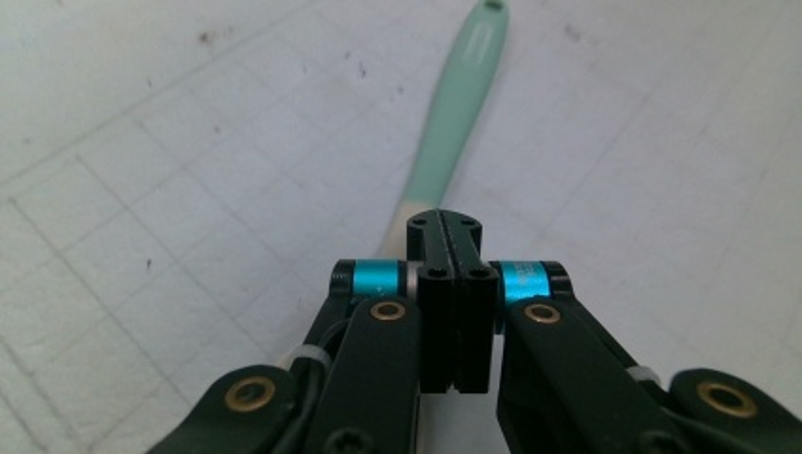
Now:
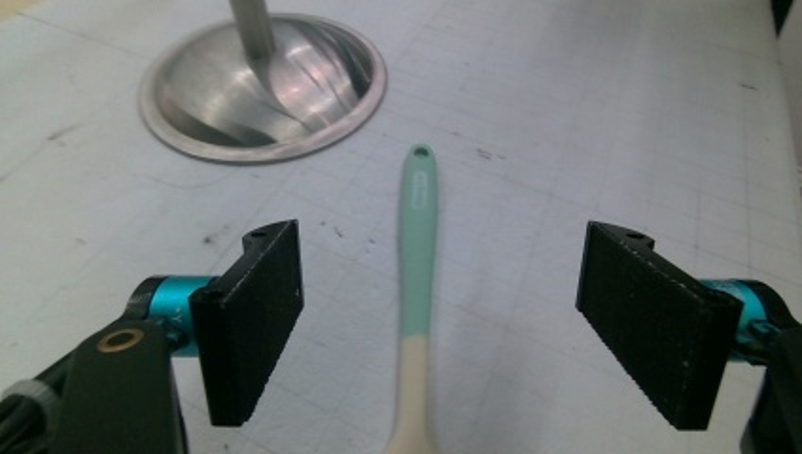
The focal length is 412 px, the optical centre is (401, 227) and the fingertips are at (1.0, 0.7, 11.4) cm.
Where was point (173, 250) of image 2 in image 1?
[161, 37]
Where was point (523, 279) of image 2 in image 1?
[580, 183]
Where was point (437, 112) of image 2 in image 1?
out of view
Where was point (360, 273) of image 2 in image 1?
[374, 120]
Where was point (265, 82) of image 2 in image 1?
out of view
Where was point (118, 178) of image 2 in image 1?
out of view
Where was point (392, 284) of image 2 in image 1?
[410, 143]
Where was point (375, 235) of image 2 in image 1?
[407, 85]
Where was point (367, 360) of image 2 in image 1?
[351, 218]
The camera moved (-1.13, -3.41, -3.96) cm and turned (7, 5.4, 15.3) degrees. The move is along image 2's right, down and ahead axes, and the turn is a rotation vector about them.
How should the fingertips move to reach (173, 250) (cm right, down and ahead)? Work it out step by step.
Match in image 1: (161, 37)
Lens distortion: small
Corrected for the turn = (161, 37) rotated by (-7, -5.4, -15.3) degrees = (80, 160)
Disparity in x = 80 − 173 = -93 px
Pixels from centre = 80 − 401 = -321 px
Depth = (focal length × move right − pixels from centre × move ahead) / disparity = (412 × (-1.13) − (-321) × (-3.96)) / (-93) = (-465.56 − 1271.16) / (-93) = -1736.72 / (-93) = 18.7 cm
Right of the camera = (x − centre x) × depth / focal length = (173 − 401) × 18.7 / 412 = -10.3 cm
Down from the camera = (y − centre y) × depth / focal length = (250 − 227) × 18.7 / 412 = 1.0 cm
From the fingertips = (right, down, depth) − fingertips = (-10.3, 1.0, 18.7) − (1.0, 0.7, 11.4) = (-11.3, 0.3, 7.3) cm
Is that point where the fingertips would close? no
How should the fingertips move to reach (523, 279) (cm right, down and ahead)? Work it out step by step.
Match in image 1: (580, 183)
Lens distortion: small
Corrected for the turn = (580, 183) rotated by (-7, -5.4, -15.3) degrees = (524, 195)
Disparity in y = 195 − 279 = -84 px
Pixels from centre = 195 − 227 = -32 px
Depth = (focal length × move down − pixels from centre × move ahead) / disparity = (412 × (-3.41) − (-32) × (-3.96)) / (-84) = (-1404.92 − 126.72) / (-84) = -1531.64 / (-84) = 18.2 cm
Right of the camera = (x − centre x) × depth / focal length = (523 − 401) × 18.2 / 412 = 5.4 cm
Down from the camera = (y − centre y) × depth / focal length = (279 − 227) × 18.2 / 412 = 2.3 cm
From the fingertips = (right, down, depth) − fingertips = (5.4, 2.3, 18.2) − (1.0, 0.7, 11.4) = (4.4, 1.6, 6.8) cm
Is that point where the fingertips would close? no
